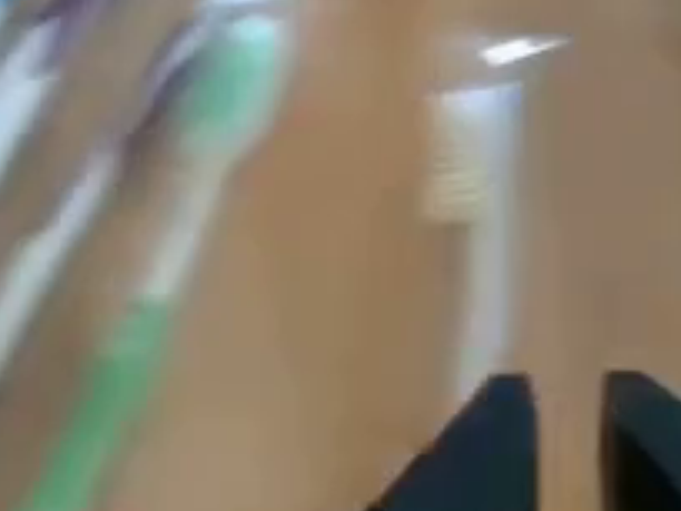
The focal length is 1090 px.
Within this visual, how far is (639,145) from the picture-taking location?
0.238m

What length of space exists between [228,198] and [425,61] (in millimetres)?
54

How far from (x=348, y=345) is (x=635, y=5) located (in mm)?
102

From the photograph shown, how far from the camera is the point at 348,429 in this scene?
0.759 feet

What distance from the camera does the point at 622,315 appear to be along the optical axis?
0.230 m

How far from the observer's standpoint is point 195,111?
0.829 ft

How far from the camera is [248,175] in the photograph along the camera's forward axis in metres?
0.248

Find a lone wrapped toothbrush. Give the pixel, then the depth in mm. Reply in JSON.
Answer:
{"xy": [485, 225], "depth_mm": 237}

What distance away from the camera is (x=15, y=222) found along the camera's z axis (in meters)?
0.252

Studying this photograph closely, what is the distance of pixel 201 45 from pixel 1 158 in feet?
0.168

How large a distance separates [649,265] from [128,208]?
115 millimetres

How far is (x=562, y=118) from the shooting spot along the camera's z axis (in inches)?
9.52

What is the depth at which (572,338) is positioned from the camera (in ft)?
0.755

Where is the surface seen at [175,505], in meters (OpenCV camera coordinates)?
(-0.033, 0.052, 0.234)

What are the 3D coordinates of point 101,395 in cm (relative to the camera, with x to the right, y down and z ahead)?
(-4.9, 3.0, 23.9)
